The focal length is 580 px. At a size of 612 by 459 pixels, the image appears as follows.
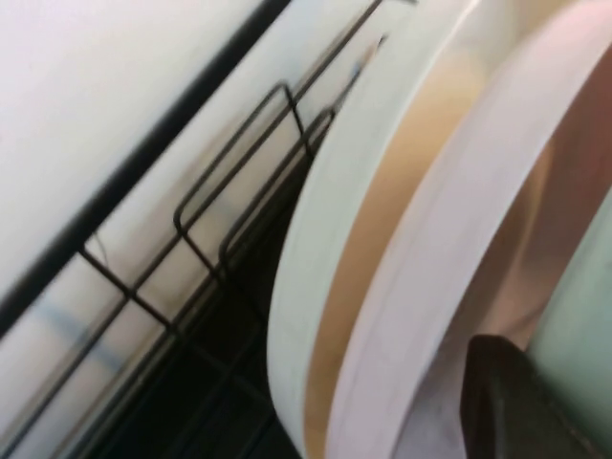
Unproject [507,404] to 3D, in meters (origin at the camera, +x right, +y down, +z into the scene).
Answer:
(0.029, 0.025, 0.086)

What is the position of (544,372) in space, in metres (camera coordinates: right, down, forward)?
(0.039, 0.023, 0.097)

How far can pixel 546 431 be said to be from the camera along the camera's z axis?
79 millimetres

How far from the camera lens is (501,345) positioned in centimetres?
10.9

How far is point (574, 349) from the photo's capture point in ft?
0.30

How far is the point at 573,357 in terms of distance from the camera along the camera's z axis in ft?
0.30

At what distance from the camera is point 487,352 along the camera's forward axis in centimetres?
10.6

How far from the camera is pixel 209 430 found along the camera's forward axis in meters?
0.32

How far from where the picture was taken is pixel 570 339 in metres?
0.09

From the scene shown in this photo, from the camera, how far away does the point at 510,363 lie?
3.95 inches

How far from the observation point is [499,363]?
0.329ft

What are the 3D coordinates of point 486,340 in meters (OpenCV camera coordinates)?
(0.034, 0.021, 0.113)
